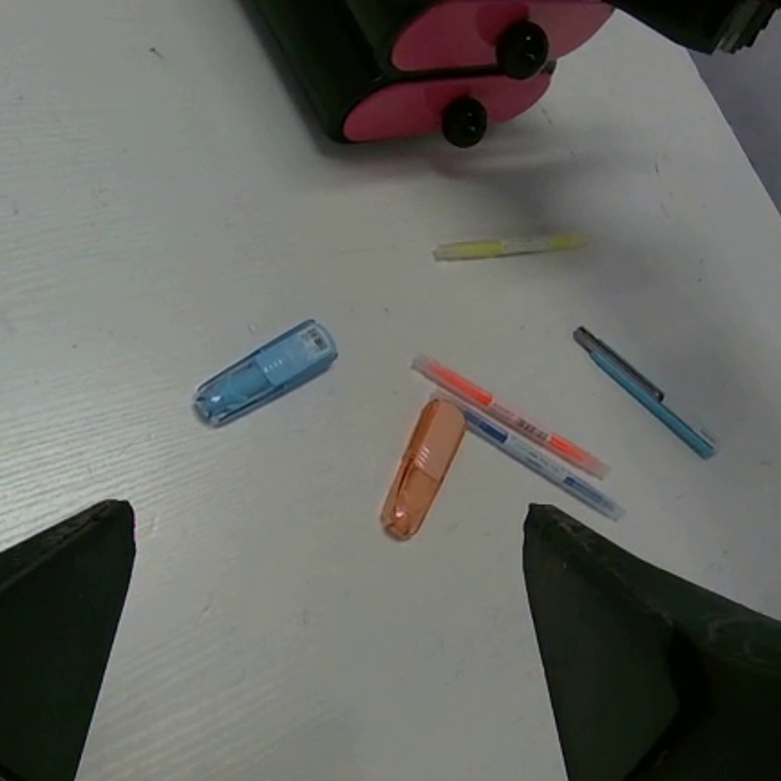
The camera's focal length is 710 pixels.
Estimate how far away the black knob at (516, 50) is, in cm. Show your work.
Physical size: about 2.9 cm
Opposite edges: (498, 50), (548, 50)
Size in the image = 548 - 498 = 50 px
Distance = focal length * physical size / size in the image = 710 * 2.9 / 50 = 41.2 cm
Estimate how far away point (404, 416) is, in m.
0.410
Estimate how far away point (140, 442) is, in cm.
33.4
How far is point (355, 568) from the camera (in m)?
0.364
